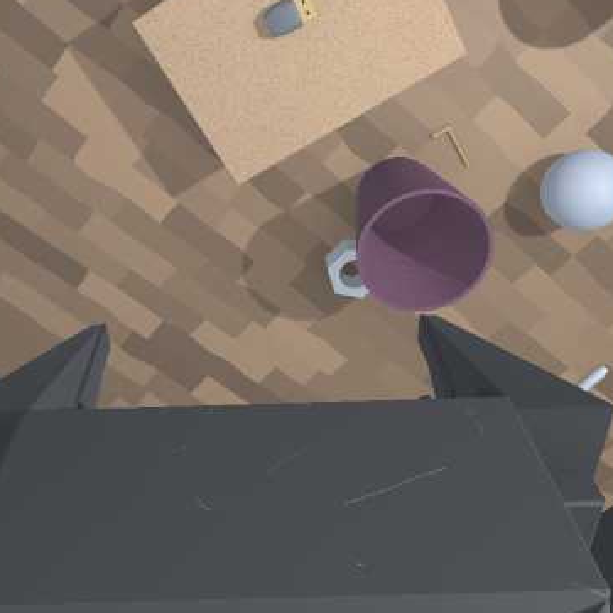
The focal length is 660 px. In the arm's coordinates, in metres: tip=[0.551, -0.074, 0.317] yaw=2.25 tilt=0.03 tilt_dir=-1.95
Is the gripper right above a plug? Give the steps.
Plug: pixel (289, 14)
Spot straight below the gripper: (262, 66)
Gap right in the image ~ 0.016 m
Gap up in the image ~ 0.029 m
Image right, in the arm's axes = (cos(yaw), sin(yaw)) = (cos(2.25), sin(2.25)) = (-0.628, 0.778)
Image up, in the arm's axes = (-sin(yaw), cos(yaw)) = (-0.778, -0.628)
Move = gap right * image right + gap up * image up = 0.016 * (-0.628, 0.778) + 0.029 * (-0.778, -0.628) = (-0.033, -0.006) m
Target = tip + move = (0.551, -0.074) + (-0.033, -0.006) = (0.518, -0.080) m
Distance to move = sqrt((-0.033)**2 + (-0.006)**2) = 0.034 m
Lined up (within 0.02 m)? 0.034 >= 0.02, so no
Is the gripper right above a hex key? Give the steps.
Hex key: pixel (455, 141)
Spot straight below the gripper: (262, 66)
Gap right in the image ~ 0.137 m
Gap up in the image ~ -0.067 m
Image right, in the arm's axes = (cos(yaw), sin(yaw)) = (cos(2.25), sin(2.25)) = (-0.628, 0.778)
Image up, in the arm's axes = (-sin(yaw), cos(yaw)) = (-0.778, -0.628)
Move = gap right * image right + gap up * image up = 0.137 * (-0.628, 0.778) + (-0.067) * (-0.778, -0.628) = (-0.034, 0.149) m
Target = tip + move = (0.551, -0.074) + (-0.034, 0.149) = (0.517, 0.075) m
Distance to move = sqrt((-0.034)**2 + 0.149**2) = 0.153 m
Lined up (within 0.02 m)? 0.153 >= 0.02, so no
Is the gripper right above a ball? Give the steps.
Ball: pixel (585, 189)
Spot straight below the gripper: (262, 66)
Gap right in the image ~ 0.213 m
Gap up in the image ~ -0.087 m
Image right, in the arm's axes = (cos(yaw), sin(yaw)) = (cos(2.25), sin(2.25)) = (-0.628, 0.778)
Image up, in the arm's axes = (-sin(yaw), cos(yaw)) = (-0.778, -0.628)
Move = gap right * image right + gap up * image up = 0.213 * (-0.628, 0.778) + (-0.087) * (-0.778, -0.628) = (-0.066, 0.220) m
Target = tip + move = (0.551, -0.074) + (-0.066, 0.220) = (0.485, 0.146) m
Distance to move = sqrt((-0.066)**2 + 0.220**2) = 0.230 m
Lined up (within 0.02 m)? 0.230 >= 0.02, so no
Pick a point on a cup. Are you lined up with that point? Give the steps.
Cup: pixel (419, 237)
Spot straight below the gripper: (262, 66)
Gap right in the image ~ 0.114 m
Gap up in the image ~ -0.133 m
Image right, in the arm's axes = (cos(yaw), sin(yaw)) = (cos(2.25), sin(2.25)) = (-0.628, 0.778)
Image up, in the arm's axes = (-sin(yaw), cos(yaw)) = (-0.778, -0.628)
Move = gap right * image right + gap up * image up = 0.114 * (-0.628, 0.778) + (-0.133) * (-0.778, -0.628) = (0.032, 0.172) m
Target = tip + move = (0.551, -0.074) + (0.032, 0.172) = (0.583, 0.098) m
Distance to move = sqrt(0.032**2 + 0.172**2) = 0.175 m
Lined up (within 0.02 m)? 0.175 >= 0.02, so no
